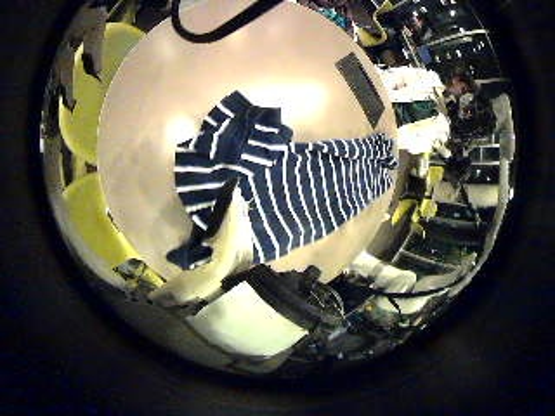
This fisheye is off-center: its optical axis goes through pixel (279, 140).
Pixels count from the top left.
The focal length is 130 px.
Looking at this photo, what's the depth of point [280, 151]?
Options: 5.5 centimetres | 20.0 centimetres | 38.3 centimetres | 10.5 centimetres
=> 20.0 centimetres
Looking at this photo, what's the depth of point [266, 234]?
Options: 13.0 centimetres | 9.2 centimetres | 18.2 centimetres
=> 18.2 centimetres
Looking at this photo, what's the depth of point [382, 132]?
Options: 36.9 centimetres | 21.9 centimetres
=> 36.9 centimetres
Looking at this photo, what's the depth of point [212, 193]?
Options: 16.7 centimetres | 30.3 centimetres
=> 16.7 centimetres
Looking at this photo, what's the depth of point [278, 115]?
Options: 19.7 centimetres | 40.6 centimetres
=> 19.7 centimetres
